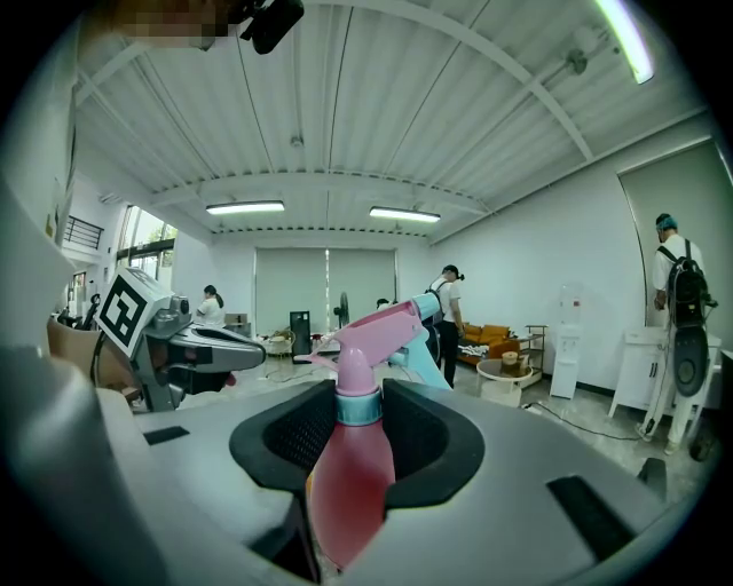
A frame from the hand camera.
Prompt: distance camera the spot at (252, 269)
Response: 343 centimetres.

Prompt: Along the viewing direction, how far away is the spot at (499, 386)?
Response: 147 centimetres.

Prompt: What distance separates the spot at (447, 158) from the spot at (235, 393)?
Response: 396 centimetres.

Prompt: Tell me the distance from the viewpoint to the spot at (245, 227).
Response: 314 centimetres.

Prompt: Is it the case that the spot at (235, 393) lies farther from the camera than the spot at (281, 378)?
Response: No.

